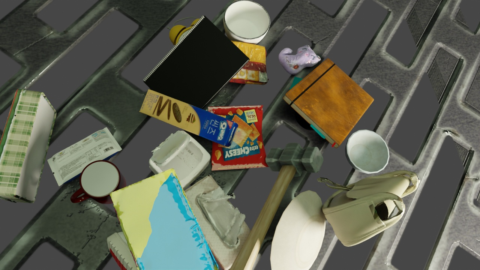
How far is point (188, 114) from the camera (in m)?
0.715
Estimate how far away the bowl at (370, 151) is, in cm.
82.1
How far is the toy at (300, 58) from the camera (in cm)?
88.1
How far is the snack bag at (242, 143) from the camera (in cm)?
78.1
